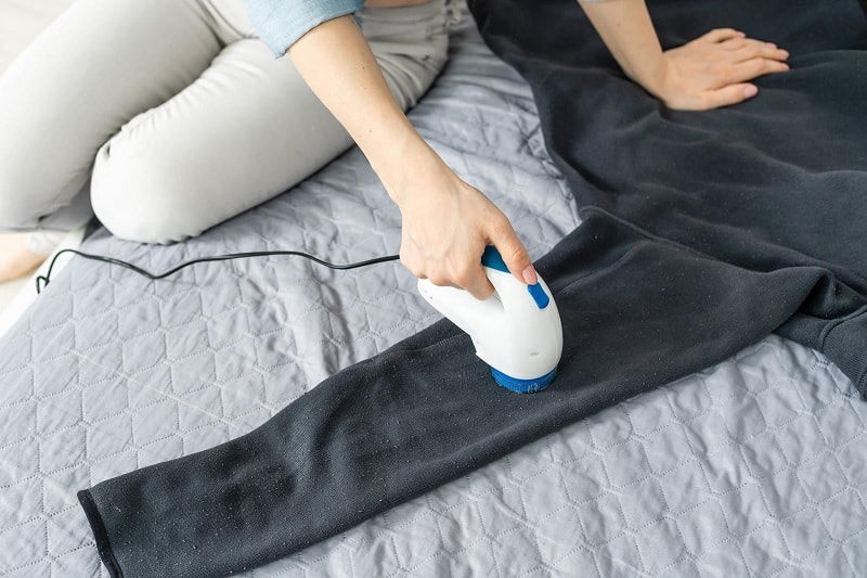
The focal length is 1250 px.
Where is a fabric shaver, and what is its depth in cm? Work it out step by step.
Pixel: (506, 325)
Edge pixels: (419, 279), (556, 373)
Size in pixels = √((556 − 419)² + (373 − 279)²) = 166 px
Real size ≈ 14.5 cm
Distance from the camera = focal length × real size ÷ size in pixels = 1250 × 14.5 ÷ 166 = 109.2 cm
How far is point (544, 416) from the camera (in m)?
1.137
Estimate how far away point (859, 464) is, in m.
1.132
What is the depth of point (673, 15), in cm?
155.9
